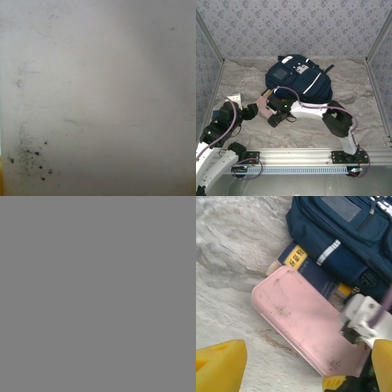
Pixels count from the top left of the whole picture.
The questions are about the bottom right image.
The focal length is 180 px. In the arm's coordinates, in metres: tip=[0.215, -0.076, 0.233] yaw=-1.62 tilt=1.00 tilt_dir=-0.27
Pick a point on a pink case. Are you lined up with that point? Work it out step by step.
Pink case: pixel (304, 318)
Spot straight below the gripper: (263, 371)
Gap right in the picture ≈ 0.049 m
Gap up in the picture ≈ 0.074 m
Picture right, in the arm's axes = (cos(yaw), sin(yaw)) = (cos(-1.62), sin(-1.62)) = (-0.049, -0.999)
Picture up, in the arm's axes = (-sin(yaw), cos(yaw)) = (0.999, -0.049)
Move = gap right × picture right + gap up × picture up = 0.049 × (-0.049, -0.999) + 0.074 × (0.999, -0.049) = (0.072, -0.053) m
Target = tip + move = (0.215, -0.076) + (0.072, -0.053) = (0.287, -0.129) m
Distance to move = √(0.072² + (-0.053)²) = 0.089 m
Lined up (within 0.02 m)? 0.089 ≥ 0.02, so no
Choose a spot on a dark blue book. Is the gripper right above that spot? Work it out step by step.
Dark blue book: pixel (297, 258)
Spot straight below the gripper: (263, 371)
Gap right in the picture ≈ 0.045 m
Gap up in the picture ≈ 0.213 m
Picture right, in the arm's axes = (cos(yaw), sin(yaw)) = (cos(-1.62), sin(-1.62)) = (-0.049, -0.999)
Picture up, in the arm's axes = (-sin(yaw), cos(yaw)) = (0.999, -0.049)
Move = gap right × picture right + gap up × picture up = 0.045 × (-0.049, -0.999) + 0.213 × (0.999, -0.049) = (0.211, -0.055) m
Target = tip + move = (0.215, -0.076) + (0.211, -0.055) = (0.426, -0.131) m
Distance to move = √(0.211² + (-0.055)²) = 0.218 m
Lined up (within 0.02 m)? 0.218 ≥ 0.02, so no
